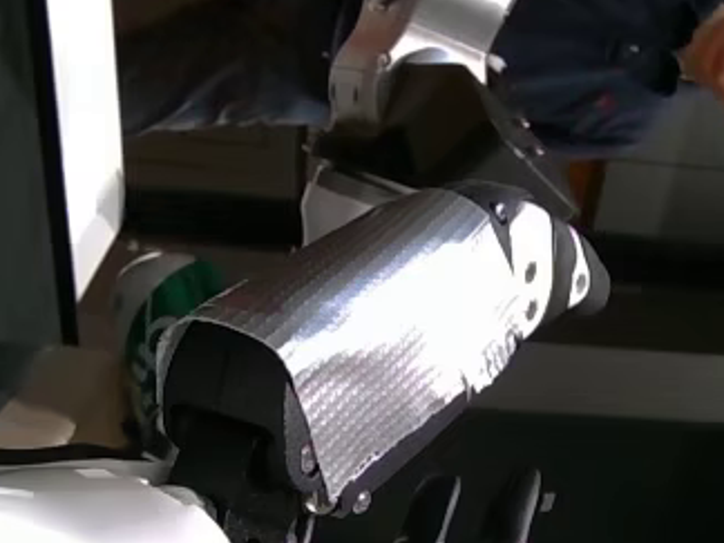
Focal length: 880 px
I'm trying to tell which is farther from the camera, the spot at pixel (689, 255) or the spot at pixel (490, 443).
The spot at pixel (490, 443), by depth.
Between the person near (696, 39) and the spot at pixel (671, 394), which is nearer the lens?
Looks like the person near (696, 39).
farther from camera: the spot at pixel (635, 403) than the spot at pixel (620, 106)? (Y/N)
Y
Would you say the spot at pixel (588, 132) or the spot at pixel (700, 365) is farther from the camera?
the spot at pixel (700, 365)
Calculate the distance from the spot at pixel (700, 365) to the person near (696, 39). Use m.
It's about 1.46 m.
